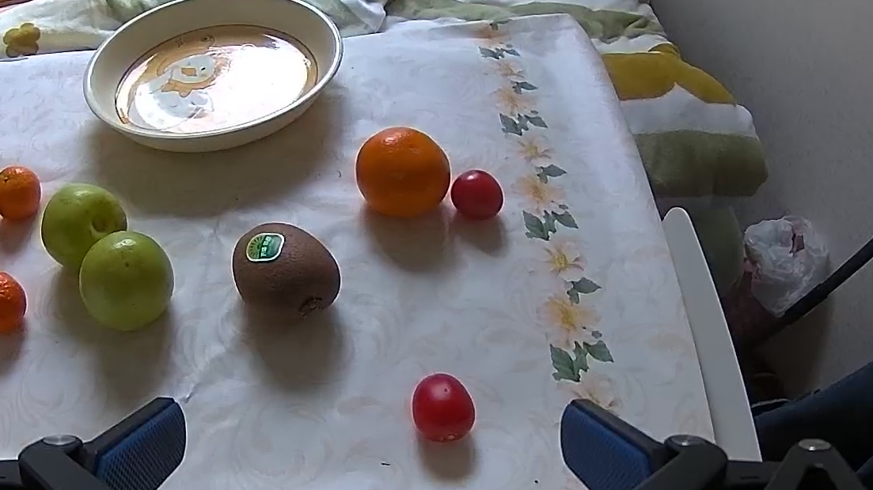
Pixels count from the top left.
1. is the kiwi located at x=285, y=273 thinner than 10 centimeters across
Yep
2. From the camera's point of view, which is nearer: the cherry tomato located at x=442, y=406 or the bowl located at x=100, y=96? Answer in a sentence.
Between the bowl located at x=100, y=96 and the cherry tomato located at x=442, y=406, the nearer to the camera turns out to be the cherry tomato.
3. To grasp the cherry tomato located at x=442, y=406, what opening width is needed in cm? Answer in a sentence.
The cherry tomato located at x=442, y=406 is approximately 3.0 centimeters in width.
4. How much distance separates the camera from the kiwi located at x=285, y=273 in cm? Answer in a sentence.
By my estimate, the kiwi located at x=285, y=273 is 29.0 centimeters from the camera.
